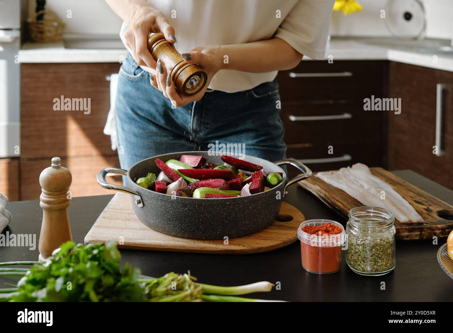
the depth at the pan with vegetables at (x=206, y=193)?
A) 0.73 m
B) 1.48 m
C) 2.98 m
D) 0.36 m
B
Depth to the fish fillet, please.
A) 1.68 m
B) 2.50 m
A
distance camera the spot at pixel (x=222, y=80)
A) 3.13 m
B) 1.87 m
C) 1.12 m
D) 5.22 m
B
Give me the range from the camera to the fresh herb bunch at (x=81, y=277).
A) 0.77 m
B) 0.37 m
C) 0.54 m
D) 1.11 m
D
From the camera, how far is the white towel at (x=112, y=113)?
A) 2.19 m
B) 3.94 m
A
